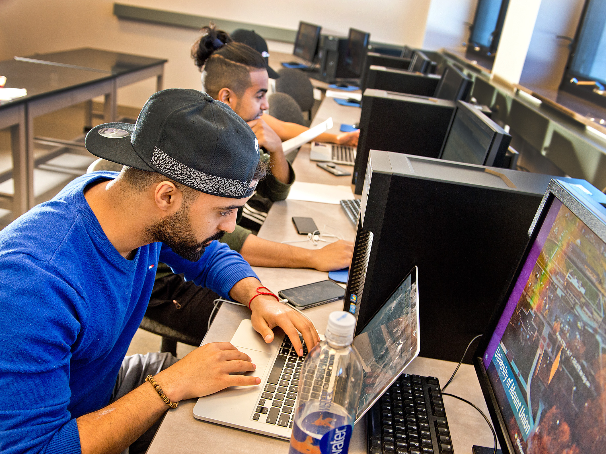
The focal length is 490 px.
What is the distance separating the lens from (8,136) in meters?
4.34

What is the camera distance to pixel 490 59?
4.03 m

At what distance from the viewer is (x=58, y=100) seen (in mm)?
2949

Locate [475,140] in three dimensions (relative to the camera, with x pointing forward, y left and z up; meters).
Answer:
(1.34, -0.47, 0.23)

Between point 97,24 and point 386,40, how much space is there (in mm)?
3167

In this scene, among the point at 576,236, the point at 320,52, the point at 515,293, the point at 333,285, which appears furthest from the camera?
the point at 320,52

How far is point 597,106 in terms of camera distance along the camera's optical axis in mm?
2212

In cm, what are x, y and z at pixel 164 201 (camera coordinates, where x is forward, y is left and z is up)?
(87, 25, 5)

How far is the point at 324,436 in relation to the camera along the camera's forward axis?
637 mm

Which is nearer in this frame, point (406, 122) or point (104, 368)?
point (104, 368)

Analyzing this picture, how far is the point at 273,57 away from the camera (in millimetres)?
5102

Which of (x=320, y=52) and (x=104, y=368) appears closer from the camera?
(x=104, y=368)

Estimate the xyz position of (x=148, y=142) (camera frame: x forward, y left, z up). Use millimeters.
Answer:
(842, 268, 147)

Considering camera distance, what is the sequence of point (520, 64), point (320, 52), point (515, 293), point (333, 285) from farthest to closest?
1. point (320, 52)
2. point (520, 64)
3. point (333, 285)
4. point (515, 293)

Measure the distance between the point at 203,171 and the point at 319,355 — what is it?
0.37 m

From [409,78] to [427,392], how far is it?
1.93 metres

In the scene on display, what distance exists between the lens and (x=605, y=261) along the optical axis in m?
0.58

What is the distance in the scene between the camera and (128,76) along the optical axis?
13.0 ft

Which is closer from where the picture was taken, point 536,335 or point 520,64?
point 536,335

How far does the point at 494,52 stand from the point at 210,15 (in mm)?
3007

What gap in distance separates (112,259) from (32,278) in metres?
0.17

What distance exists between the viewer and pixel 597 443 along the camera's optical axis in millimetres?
543

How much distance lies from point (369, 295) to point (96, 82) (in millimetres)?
3014
